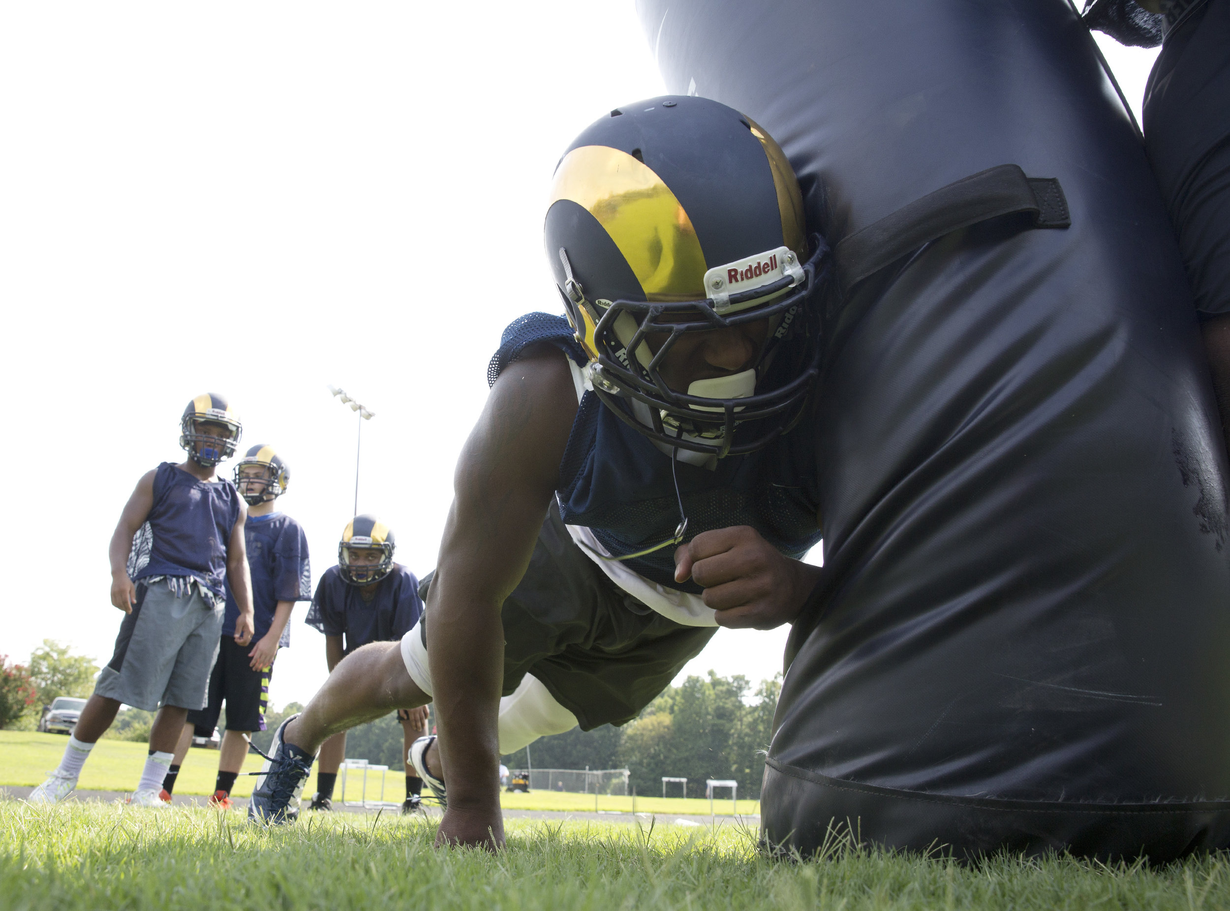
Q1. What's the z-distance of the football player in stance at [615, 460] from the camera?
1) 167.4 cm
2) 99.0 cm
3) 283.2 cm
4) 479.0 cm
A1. 2)

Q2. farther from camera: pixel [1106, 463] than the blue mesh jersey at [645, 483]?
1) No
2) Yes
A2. 1)

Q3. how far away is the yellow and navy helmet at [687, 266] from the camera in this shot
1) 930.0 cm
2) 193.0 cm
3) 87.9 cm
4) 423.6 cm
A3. 3)

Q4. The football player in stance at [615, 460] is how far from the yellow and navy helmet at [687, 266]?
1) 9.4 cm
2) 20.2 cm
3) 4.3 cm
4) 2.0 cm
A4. 2)

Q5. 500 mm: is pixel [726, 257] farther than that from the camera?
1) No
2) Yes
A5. 2)

